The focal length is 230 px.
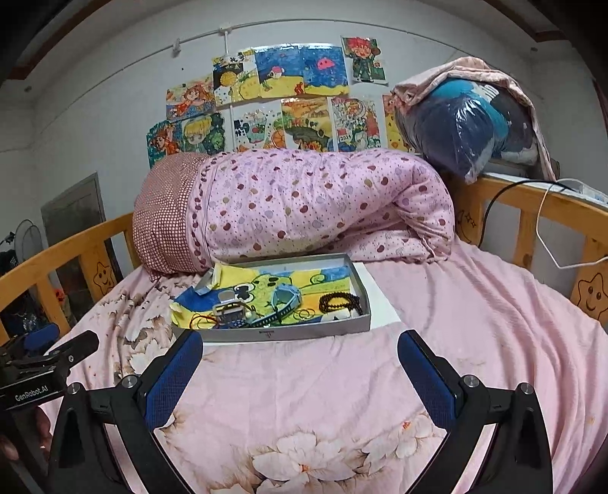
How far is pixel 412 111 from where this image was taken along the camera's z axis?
1.764 feet

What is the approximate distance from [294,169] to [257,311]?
374 mm

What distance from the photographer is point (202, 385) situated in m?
0.276

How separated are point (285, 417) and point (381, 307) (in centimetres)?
25.8

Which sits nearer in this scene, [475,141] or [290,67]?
[475,141]

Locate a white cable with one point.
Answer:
(538,217)

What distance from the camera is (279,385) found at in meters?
0.274

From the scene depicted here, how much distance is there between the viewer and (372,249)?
1.857 ft

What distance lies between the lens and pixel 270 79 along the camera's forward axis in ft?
3.174

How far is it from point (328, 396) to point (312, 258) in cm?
35.8

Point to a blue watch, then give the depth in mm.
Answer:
(287, 298), 437 mm

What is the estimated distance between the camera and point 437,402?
64mm

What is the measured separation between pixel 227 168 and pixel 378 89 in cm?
107.3

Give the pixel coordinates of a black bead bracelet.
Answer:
(340, 302)

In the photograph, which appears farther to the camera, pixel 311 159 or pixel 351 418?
pixel 311 159

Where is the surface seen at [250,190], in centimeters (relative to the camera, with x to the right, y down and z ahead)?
(-12.4, -18.8, 56.5)

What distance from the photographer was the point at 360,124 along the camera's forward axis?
110.6cm

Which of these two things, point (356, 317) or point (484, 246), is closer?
point (356, 317)

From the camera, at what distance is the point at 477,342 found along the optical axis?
0.813 feet

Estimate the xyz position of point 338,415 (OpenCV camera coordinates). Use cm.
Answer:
(4.3, 16.9, 22.1)
